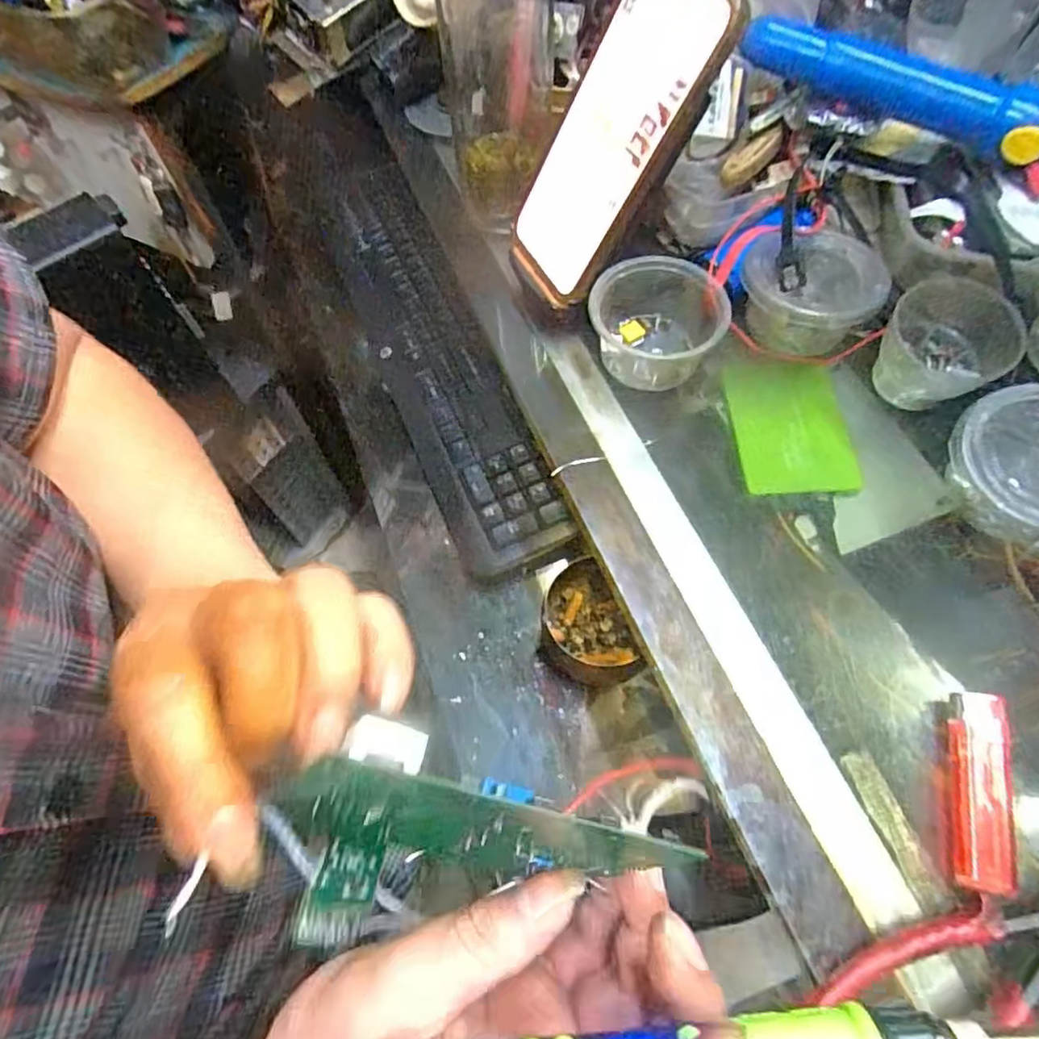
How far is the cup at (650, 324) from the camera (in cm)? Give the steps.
Edge pixels: (589, 322), (731, 322)
Actual span: about 8.6 cm
Span in the image = 731 - 589 = 142 px
Focal length: about 620 px
Depth = focal length * actual span / span in the image = 620 * 8.6 / 142 = 37.5 cm
